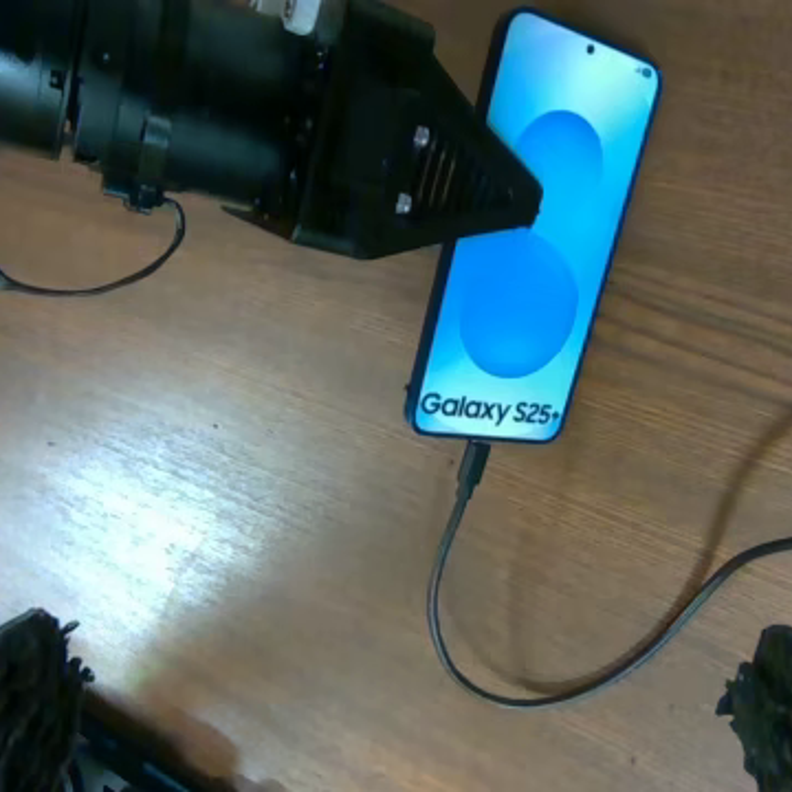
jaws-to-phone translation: Right 2.2 in, then up 2.4 in, then forward 8.4 in
